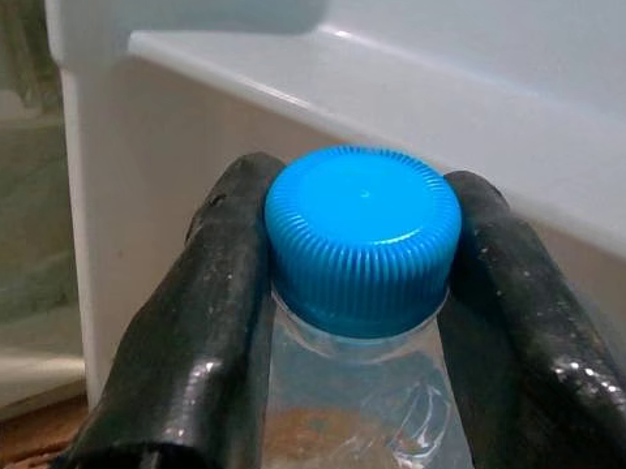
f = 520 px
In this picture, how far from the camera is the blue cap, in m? Roughly 0.074 meters.
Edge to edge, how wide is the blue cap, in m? Roughly 0.026 meters.
